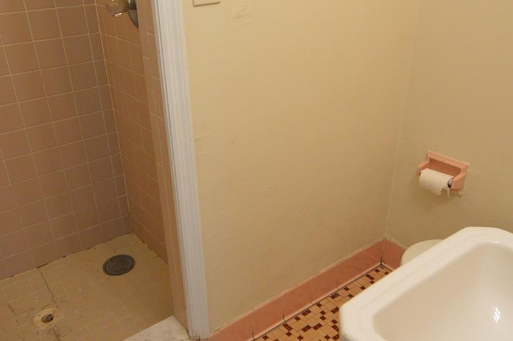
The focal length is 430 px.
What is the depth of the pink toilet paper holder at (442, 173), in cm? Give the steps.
Endpoints: (417, 173), (467, 173)
Actual size: about 18.7 cm
Size in the image = 467 - 417 = 50 px
Distance = focal length * actual size / size in the image = 430 * 18.7 / 50 = 160.8 cm
